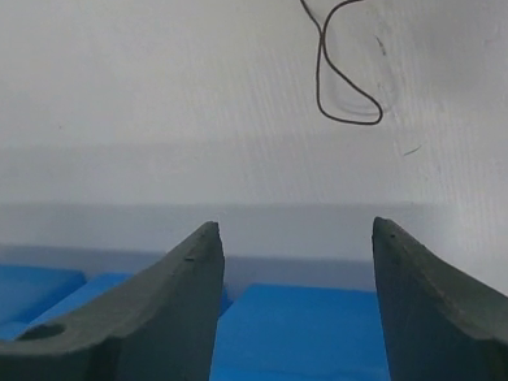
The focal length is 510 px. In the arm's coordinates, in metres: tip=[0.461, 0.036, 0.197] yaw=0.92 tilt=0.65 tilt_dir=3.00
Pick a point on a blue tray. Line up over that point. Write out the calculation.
Blue tray: pixel (313, 371)
Where the gripper would land: (406, 108)
Gap right in the image ≈ -0.028 m
Gap up in the image ≈ -0.132 m
Image right, in the arm's axes = (cos(yaw), sin(yaw)) = (cos(0.92), sin(0.92)) = (0.606, 0.796)
Image up, in the arm's axes = (-sin(yaw), cos(yaw)) = (-0.796, 0.606)
Move = gap right × image right + gap up × image up = -0.028 × (0.606, 0.796) + (-0.132) × (-0.796, 0.606) = (0.088, -0.102) m
Target = tip + move = (0.461, 0.036) + (0.088, -0.102) = (0.549, -0.066) m
Length of the move = √(0.088² + (-0.102)²) = 0.135 m
Lined up to begin with (within 0.02 m)? 0.135 ≥ 0.02, so no
